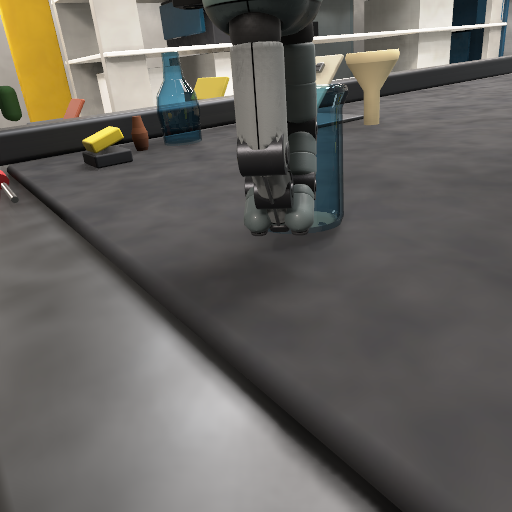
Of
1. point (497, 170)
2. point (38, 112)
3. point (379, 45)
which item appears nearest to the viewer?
point (497, 170)

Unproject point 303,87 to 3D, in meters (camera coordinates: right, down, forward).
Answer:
(0.025, -0.090, 0.242)

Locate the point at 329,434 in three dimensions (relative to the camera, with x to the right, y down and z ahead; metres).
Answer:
(0.024, 0.059, 0.149)

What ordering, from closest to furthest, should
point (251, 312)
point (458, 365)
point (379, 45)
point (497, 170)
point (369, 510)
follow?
point (369, 510) < point (458, 365) < point (251, 312) < point (497, 170) < point (379, 45)

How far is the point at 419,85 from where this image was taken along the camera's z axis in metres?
1.156

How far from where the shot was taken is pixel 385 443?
0.452ft

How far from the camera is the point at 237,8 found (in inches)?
6.85

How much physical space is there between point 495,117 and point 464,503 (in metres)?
0.685

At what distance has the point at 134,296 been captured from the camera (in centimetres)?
27.7

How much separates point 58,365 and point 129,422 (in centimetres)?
6.2

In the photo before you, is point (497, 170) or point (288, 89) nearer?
point (288, 89)

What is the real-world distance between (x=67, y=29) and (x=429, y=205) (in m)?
5.631

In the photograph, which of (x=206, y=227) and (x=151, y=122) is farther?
(x=151, y=122)

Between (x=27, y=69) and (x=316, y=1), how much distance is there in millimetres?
5758

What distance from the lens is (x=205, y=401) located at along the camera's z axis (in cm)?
18.5

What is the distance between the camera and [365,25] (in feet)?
23.850

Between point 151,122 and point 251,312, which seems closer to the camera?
point 251,312

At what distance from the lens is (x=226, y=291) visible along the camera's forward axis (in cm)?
23.9

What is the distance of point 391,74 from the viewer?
109.4 cm

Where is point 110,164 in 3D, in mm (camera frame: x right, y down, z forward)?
(-190, -120, 593)

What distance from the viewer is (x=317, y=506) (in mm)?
137

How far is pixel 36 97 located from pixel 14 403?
5.762 meters

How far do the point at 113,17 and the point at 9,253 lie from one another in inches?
172.42
